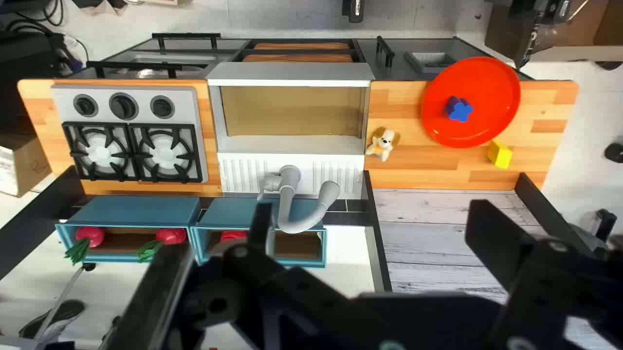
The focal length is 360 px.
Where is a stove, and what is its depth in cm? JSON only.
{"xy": [128, 134], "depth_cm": 77.3}
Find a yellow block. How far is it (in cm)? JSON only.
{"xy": [500, 154], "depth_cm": 72.2}
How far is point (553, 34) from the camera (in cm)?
101.7
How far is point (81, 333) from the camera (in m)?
2.028
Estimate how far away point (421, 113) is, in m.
0.716
